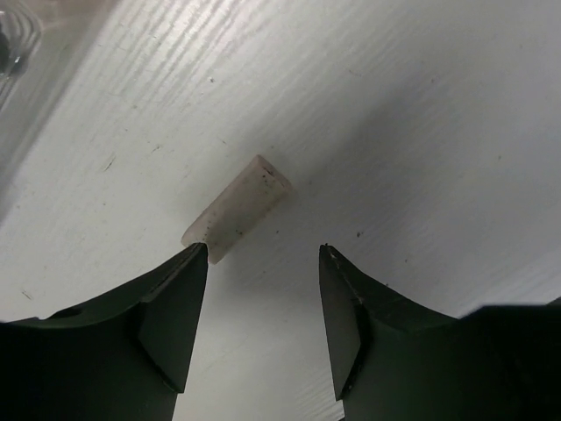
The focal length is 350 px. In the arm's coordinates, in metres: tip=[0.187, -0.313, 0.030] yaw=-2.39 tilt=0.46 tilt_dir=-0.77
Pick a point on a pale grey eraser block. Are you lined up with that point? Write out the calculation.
Pale grey eraser block: at (236, 208)
Where the gripper would land: (264, 232)
Offset right in the image ≈ -0.011 m
Offset up in the image ≈ 0.018 m
Image right, in the arm's axes = (cos(yaw), sin(yaw)) = (cos(-2.39), sin(-2.39)) = (-0.731, -0.683)
Image up, in the arm's axes = (-sin(yaw), cos(yaw)) = (0.683, -0.731)
Move = offset right * image right + offset up * image up = -0.011 * (-0.731, -0.683) + 0.018 * (0.683, -0.731) = (0.020, -0.006) m
Goal = tip + move = (0.187, -0.313) + (0.020, -0.006) = (0.207, -0.319) m
Distance to move = sqrt(0.020^2 + (-0.006)^2) = 0.021 m
Lined up (within 0.02 m)? 0.021 >= 0.02, so no
